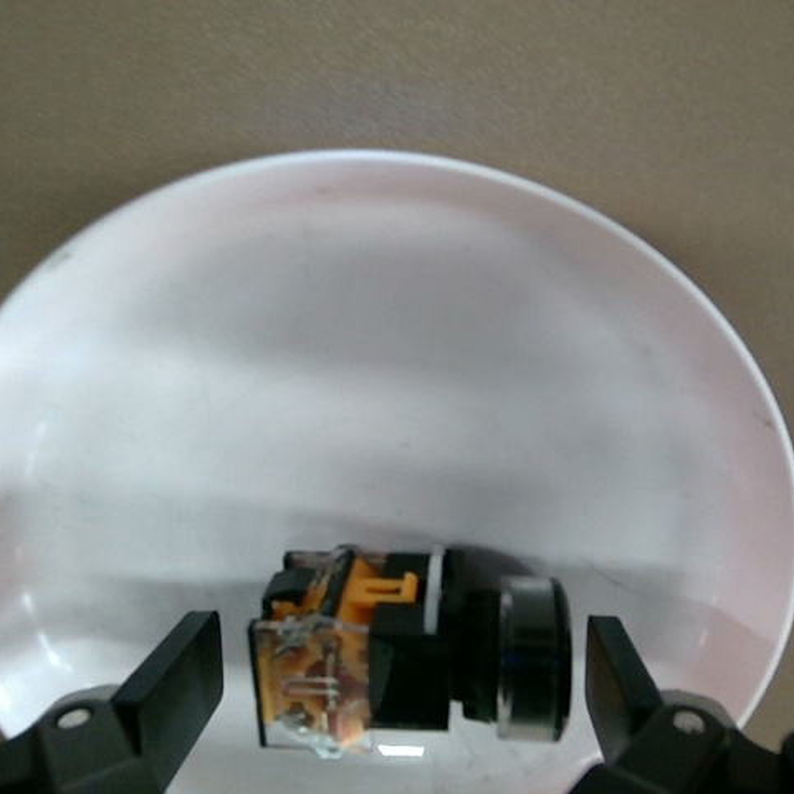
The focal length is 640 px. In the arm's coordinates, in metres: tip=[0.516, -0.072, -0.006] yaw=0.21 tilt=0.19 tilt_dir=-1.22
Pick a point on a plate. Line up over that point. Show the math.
Plate: at (313, 348)
Going straight down, the gripper lands at: (409, 632)
Error right in the image ~ -0.019 m
Error up in the image ~ 0.076 m
Image right, in the arm's axes = (cos(yaw), sin(yaw)) = (cos(0.21), sin(0.21)) = (0.978, 0.208)
Image up, in the arm's axes = (-sin(yaw), cos(yaw)) = (-0.208, 0.978)
Move = error right * image right + error up * image up = -0.019 * (0.978, 0.208) + 0.076 * (-0.208, 0.978) = (-0.034, 0.070) m
New position = tip + move = (0.516, -0.072) + (-0.034, 0.070) = (0.482, -0.002) m
Distance to move = sqrt((-0.034)**2 + 0.070**2) = 0.078 m
Lined up before the move (within 0.02 m)? 0.078 >= 0.02, so no
